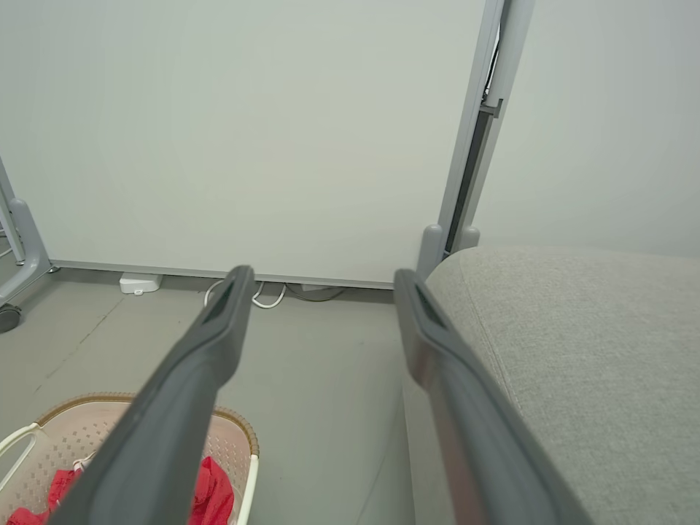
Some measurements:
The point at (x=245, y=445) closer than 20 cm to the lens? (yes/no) No.
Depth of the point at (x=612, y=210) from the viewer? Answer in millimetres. 759 mm or so.
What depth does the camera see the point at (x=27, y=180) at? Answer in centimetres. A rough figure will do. Roughly 72 cm from the viewpoint.
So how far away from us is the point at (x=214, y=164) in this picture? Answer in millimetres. Its depth is about 707 mm.
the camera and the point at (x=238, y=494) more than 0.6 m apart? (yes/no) No.
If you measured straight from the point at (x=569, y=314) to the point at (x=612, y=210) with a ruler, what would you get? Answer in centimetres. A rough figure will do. Straight line: 55 cm.
